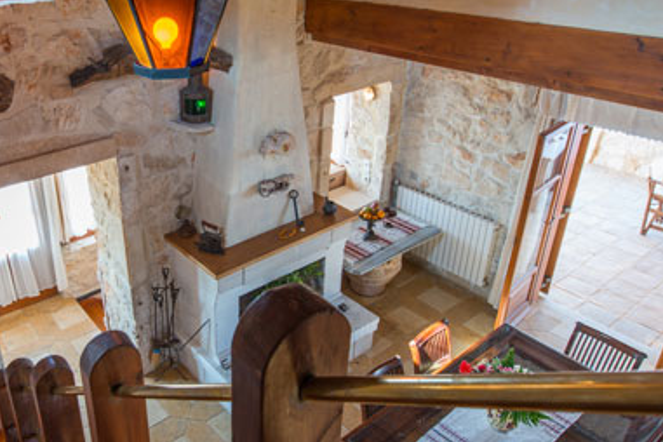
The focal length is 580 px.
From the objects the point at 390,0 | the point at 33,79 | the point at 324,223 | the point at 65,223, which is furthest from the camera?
the point at 65,223

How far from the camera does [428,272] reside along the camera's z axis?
650 centimetres

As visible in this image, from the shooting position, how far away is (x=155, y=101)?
12.3ft

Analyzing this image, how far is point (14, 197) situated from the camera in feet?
16.5

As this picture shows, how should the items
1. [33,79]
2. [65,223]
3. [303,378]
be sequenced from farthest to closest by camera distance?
[65,223], [33,79], [303,378]

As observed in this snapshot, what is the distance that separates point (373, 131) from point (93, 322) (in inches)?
136

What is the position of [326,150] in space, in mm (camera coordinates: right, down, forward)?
(-93, -637, 5311)

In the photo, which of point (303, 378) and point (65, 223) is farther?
point (65, 223)

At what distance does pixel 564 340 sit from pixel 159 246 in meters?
3.66

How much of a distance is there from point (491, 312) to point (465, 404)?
554 cm

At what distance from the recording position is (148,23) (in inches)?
61.6

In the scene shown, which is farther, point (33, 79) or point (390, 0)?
point (390, 0)

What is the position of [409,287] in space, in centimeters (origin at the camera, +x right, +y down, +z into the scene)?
(71, 66, 624)

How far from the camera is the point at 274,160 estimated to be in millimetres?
4163

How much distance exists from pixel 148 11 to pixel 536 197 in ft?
14.7

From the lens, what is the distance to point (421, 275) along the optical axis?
645 cm

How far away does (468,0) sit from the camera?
3379 mm

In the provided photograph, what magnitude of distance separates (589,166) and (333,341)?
9.48m

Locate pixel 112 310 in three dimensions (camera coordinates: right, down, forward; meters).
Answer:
(-1.83, 0.74, 4.59)

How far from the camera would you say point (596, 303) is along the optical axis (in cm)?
639

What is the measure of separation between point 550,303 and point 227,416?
348 centimetres

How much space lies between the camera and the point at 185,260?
4.22 meters

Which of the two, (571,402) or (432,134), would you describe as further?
(432,134)
